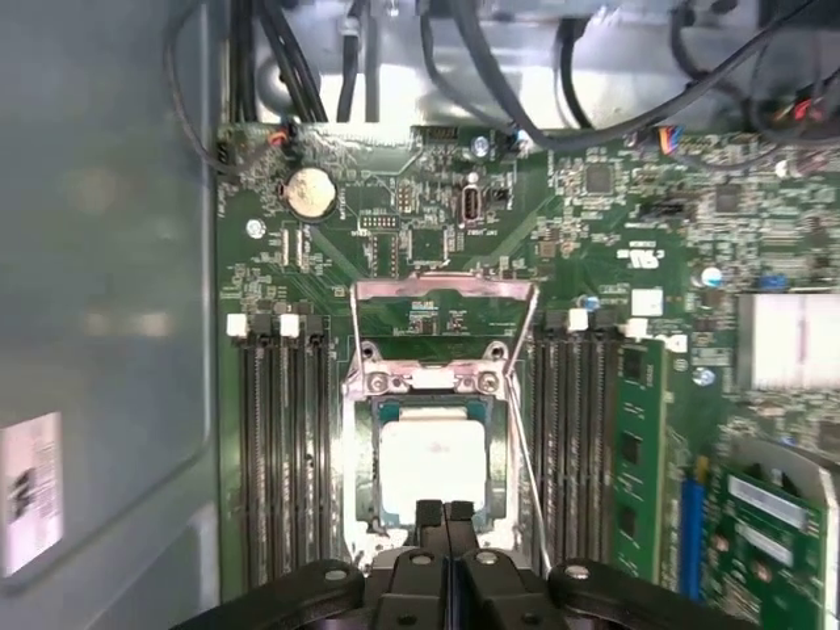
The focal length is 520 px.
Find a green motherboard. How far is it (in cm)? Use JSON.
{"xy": [381, 246], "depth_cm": 22.1}
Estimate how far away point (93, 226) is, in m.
0.132
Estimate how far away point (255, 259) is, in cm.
21.8
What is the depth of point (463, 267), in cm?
22.2
